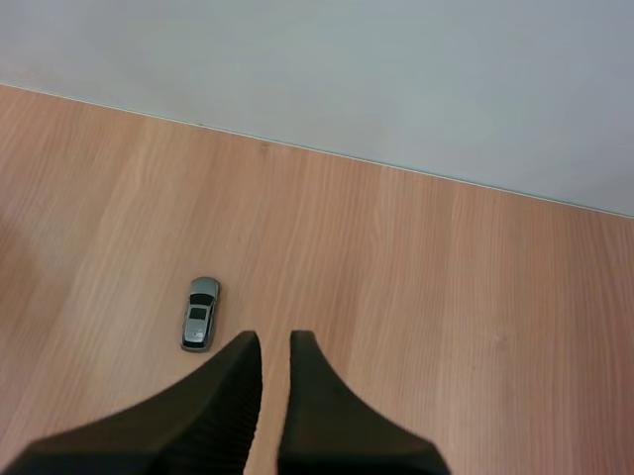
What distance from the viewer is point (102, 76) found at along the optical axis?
0.378 metres

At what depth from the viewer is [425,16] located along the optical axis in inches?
9.86

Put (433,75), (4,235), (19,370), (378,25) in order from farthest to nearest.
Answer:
(4,235)
(19,370)
(433,75)
(378,25)

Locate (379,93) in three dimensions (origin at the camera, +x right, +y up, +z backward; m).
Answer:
(0.051, 0.126, -0.325)

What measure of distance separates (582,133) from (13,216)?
53.4 centimetres

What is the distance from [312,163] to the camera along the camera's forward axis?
422mm

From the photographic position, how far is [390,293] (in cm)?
37.8

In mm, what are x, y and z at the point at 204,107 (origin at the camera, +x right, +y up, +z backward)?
(-118, 138, -392)

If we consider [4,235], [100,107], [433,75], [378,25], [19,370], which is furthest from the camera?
[100,107]

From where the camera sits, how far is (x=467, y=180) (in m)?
0.427

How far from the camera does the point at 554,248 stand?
1.337ft

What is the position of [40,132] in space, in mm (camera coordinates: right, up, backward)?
(-302, 119, -411)

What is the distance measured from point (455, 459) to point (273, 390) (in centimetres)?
16.9

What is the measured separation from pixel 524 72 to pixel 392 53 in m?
0.096

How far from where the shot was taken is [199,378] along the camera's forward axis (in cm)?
8.2

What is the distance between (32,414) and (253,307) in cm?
20.2

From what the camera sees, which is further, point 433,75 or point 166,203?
point 166,203

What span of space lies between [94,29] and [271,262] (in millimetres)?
252

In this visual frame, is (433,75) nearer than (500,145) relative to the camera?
Yes

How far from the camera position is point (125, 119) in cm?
42.4

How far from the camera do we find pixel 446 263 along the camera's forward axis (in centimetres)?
39.3

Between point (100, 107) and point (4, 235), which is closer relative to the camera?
point (4, 235)

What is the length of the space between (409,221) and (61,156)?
14.74 inches
